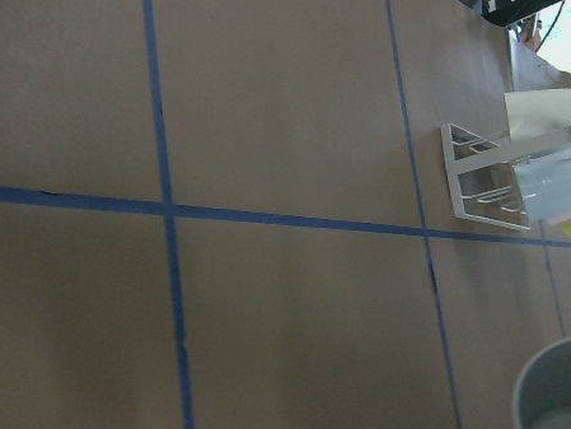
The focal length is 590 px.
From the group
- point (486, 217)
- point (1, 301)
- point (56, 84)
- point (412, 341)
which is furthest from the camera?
point (486, 217)

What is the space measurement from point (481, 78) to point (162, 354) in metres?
0.781

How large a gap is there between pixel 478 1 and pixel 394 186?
730mm

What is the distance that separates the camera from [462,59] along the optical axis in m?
0.960

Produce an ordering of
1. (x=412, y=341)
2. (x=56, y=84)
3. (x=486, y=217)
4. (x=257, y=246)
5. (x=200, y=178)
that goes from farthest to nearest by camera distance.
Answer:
(x=486, y=217)
(x=412, y=341)
(x=257, y=246)
(x=200, y=178)
(x=56, y=84)

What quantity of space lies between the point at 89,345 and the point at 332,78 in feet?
1.364

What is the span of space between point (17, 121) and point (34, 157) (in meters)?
0.026

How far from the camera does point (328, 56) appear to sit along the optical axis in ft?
2.211

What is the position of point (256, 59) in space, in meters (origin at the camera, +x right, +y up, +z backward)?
(-0.029, 0.152, -0.579)

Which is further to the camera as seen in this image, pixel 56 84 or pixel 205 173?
pixel 205 173

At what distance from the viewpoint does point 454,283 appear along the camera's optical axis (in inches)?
30.55

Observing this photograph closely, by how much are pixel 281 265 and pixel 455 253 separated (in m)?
0.342

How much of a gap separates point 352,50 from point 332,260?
0.272 meters

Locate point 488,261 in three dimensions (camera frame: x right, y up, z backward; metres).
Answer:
(0.290, -0.067, -0.867)

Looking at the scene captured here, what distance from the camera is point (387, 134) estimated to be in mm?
732

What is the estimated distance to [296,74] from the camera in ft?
2.037

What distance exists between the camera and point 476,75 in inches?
38.81

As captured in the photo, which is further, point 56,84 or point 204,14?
point 204,14

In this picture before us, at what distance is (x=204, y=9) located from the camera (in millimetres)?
538

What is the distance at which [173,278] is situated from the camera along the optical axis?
17.63 inches

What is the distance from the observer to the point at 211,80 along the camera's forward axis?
0.525 m

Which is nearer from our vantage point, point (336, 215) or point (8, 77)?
point (8, 77)

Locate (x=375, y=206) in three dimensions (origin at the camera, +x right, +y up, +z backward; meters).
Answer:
(0.102, 0.009, -0.678)
